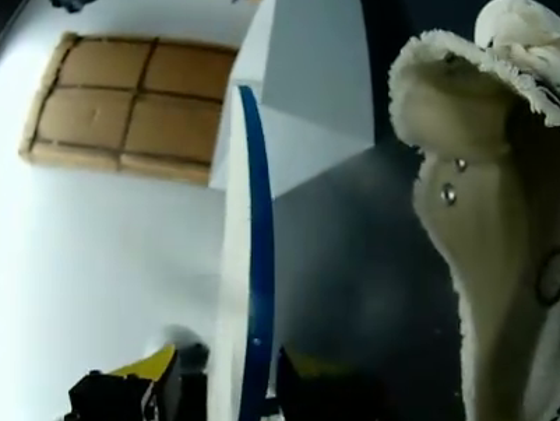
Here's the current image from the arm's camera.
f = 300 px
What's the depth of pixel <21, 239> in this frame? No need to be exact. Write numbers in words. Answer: one hundred ten centimetres
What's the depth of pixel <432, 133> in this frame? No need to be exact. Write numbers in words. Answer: eleven centimetres
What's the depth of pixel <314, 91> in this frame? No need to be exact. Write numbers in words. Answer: thirty-one centimetres
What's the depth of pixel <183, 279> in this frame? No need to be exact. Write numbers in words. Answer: one hundred thirty-nine centimetres
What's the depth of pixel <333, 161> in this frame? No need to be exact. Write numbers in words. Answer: forty centimetres
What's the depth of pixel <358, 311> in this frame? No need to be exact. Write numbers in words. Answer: thirty centimetres
